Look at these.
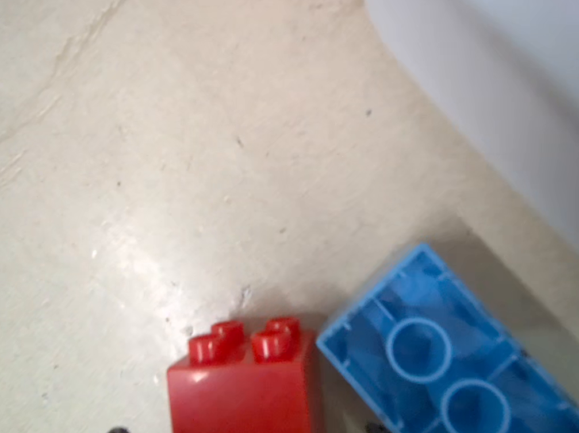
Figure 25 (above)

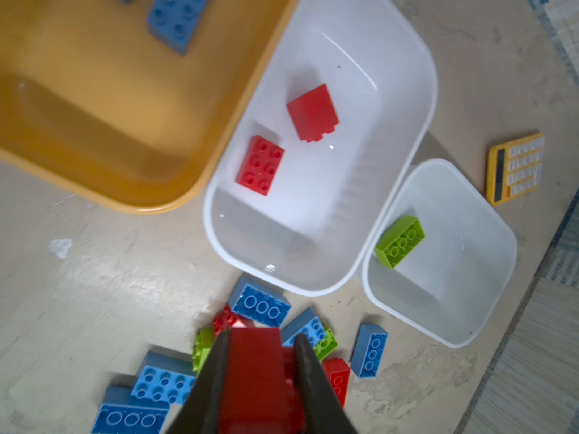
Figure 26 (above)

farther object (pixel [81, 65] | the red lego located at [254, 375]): pixel [81, 65]
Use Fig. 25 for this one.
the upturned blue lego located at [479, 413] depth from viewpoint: 83 mm
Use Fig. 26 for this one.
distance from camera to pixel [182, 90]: 207 mm
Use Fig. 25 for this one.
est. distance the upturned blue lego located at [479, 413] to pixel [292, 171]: 71 mm
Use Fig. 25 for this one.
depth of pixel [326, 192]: 113 mm
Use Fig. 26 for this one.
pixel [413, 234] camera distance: 337 mm
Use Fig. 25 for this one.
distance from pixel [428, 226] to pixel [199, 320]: 71 mm
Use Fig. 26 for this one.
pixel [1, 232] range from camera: 175 mm
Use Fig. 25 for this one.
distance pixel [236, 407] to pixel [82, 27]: 124 mm
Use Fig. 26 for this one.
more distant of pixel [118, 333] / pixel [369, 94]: pixel [369, 94]
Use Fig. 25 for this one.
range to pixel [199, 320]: 117 mm
